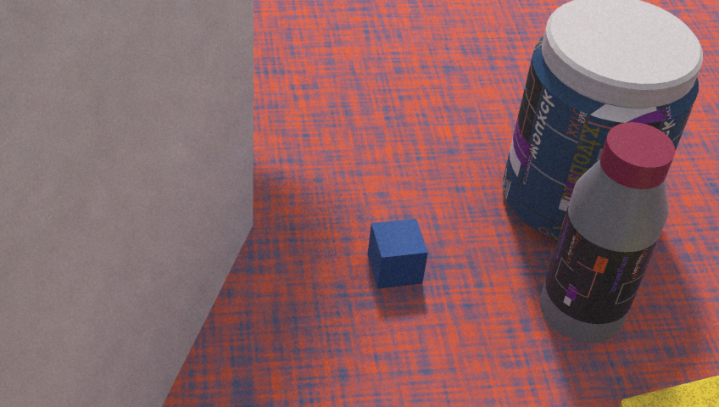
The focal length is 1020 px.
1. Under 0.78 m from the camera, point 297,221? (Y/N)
Y
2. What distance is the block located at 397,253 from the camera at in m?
About 0.513 m
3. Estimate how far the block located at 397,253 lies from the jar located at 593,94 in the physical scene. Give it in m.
About 0.123 m
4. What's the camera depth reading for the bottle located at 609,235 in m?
About 0.460 m
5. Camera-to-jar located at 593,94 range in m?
About 0.489 m
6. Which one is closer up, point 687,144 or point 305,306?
Point 305,306
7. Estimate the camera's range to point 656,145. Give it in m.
About 0.449 m
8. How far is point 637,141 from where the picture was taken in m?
About 0.450 m
